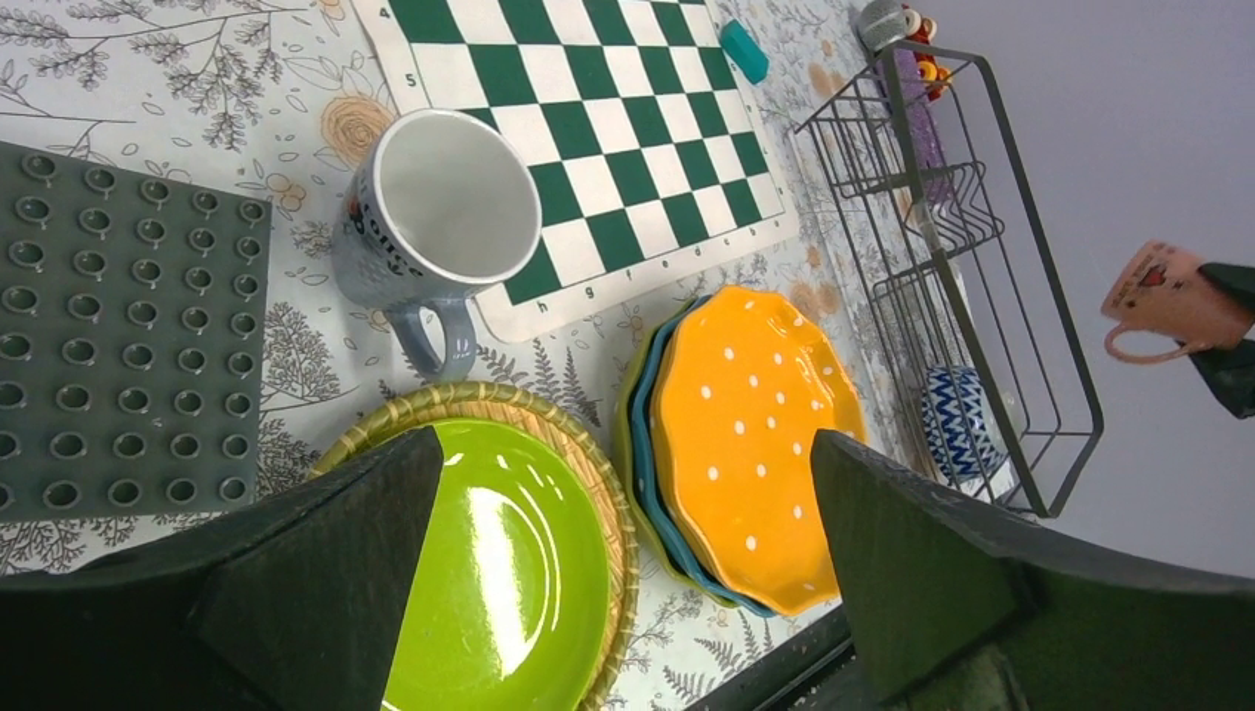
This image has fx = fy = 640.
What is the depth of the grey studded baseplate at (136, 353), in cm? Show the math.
True size: about 12.5 cm
Opposite edges: (136, 174), (136, 513)
Apparent size = 513 - 174 = 339 px
Depth = focal length * true size / apparent size = 640 * 12.5 / 339 = 23.6 cm
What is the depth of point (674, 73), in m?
0.48
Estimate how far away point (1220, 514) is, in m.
0.66
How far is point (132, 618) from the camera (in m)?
0.06
